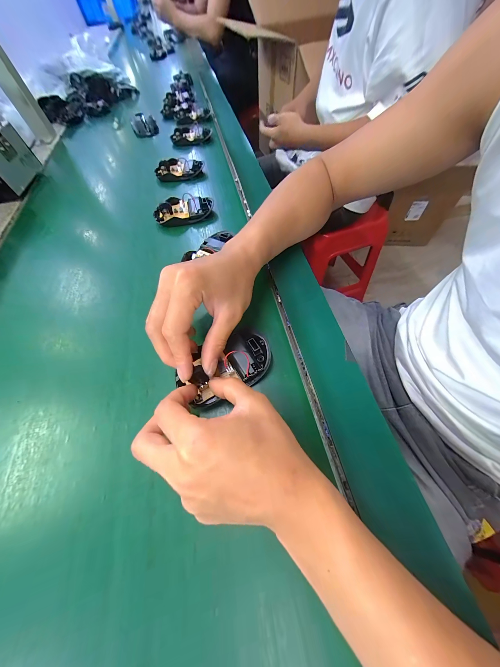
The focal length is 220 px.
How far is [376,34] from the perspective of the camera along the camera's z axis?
401 millimetres

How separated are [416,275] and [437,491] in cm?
136.6

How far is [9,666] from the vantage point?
13.8cm

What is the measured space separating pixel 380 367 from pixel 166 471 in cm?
36.8

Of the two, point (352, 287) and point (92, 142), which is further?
point (352, 287)

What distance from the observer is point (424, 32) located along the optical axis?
14.02 inches

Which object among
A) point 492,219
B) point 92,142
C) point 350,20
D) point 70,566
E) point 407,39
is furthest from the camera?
point 92,142

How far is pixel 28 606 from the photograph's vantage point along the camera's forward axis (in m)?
0.151

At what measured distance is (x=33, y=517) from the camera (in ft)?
0.585

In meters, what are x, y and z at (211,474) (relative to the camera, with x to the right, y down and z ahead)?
(-0.023, 0.083, 0.131)

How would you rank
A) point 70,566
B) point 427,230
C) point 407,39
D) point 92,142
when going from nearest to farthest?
point 70,566, point 407,39, point 92,142, point 427,230

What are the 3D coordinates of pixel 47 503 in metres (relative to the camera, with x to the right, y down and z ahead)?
(-0.166, 0.139, 0.182)

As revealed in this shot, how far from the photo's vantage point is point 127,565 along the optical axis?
0.161m

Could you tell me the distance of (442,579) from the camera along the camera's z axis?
14.8 cm

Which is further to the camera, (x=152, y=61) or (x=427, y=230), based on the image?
(x=427, y=230)

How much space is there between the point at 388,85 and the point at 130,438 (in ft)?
2.284

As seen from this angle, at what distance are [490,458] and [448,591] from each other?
0.231 m

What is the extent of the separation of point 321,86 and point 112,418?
0.896m

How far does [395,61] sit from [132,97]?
2.713 ft

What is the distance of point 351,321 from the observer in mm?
446

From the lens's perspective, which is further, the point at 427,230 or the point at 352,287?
the point at 427,230

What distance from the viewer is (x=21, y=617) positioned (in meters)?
0.149

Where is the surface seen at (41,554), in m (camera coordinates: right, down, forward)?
(-0.156, 0.165, 0.166)
